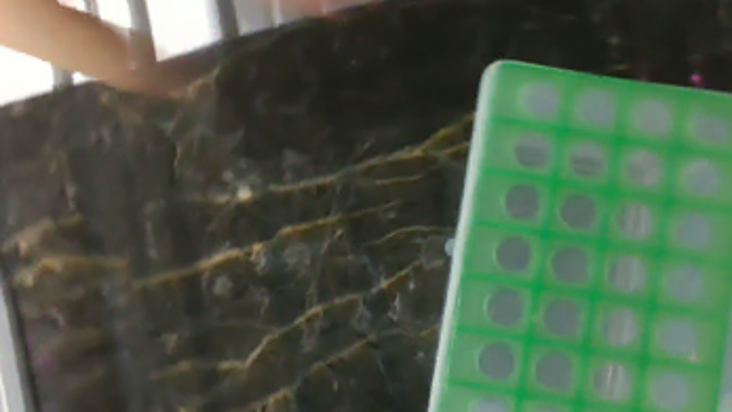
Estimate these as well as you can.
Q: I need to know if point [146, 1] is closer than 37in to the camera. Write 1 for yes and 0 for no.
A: 1
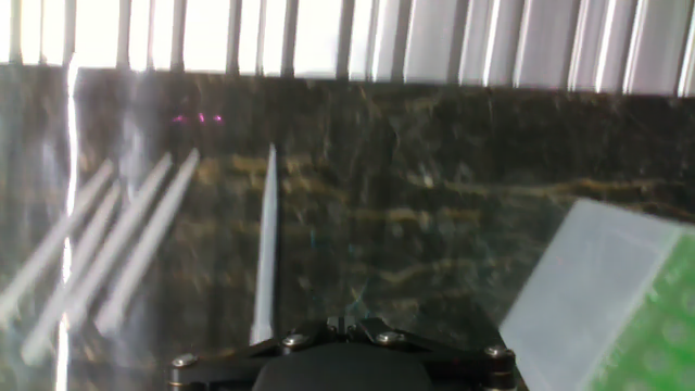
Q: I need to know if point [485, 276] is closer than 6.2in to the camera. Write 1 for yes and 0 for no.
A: 0
